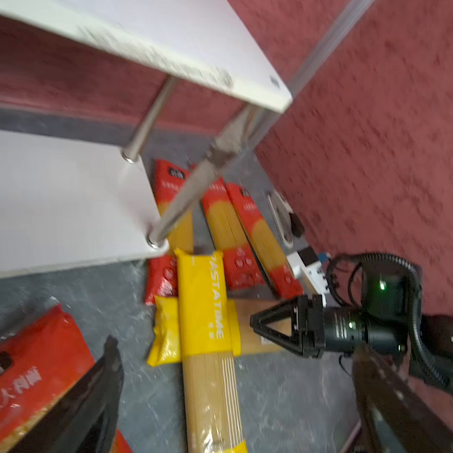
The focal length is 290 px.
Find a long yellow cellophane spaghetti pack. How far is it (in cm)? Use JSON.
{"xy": [211, 388], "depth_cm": 39.3}
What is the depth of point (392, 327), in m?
0.37
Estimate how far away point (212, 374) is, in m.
0.40
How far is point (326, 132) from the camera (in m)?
0.83
